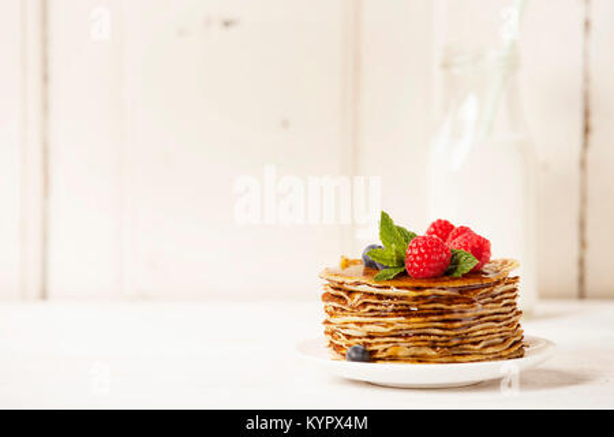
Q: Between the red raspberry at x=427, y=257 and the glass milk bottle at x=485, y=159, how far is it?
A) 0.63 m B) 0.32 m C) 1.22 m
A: B) 0.32 m
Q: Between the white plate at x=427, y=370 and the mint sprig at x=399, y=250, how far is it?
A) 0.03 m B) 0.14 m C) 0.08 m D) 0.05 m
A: C) 0.08 m
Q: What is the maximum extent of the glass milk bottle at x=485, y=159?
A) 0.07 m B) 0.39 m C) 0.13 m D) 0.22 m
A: D) 0.22 m
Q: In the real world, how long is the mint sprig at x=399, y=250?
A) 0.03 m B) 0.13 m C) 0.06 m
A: C) 0.06 m
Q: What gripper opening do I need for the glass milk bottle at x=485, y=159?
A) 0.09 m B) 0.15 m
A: A) 0.09 m
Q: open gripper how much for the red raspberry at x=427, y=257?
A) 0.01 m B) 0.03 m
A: B) 0.03 m
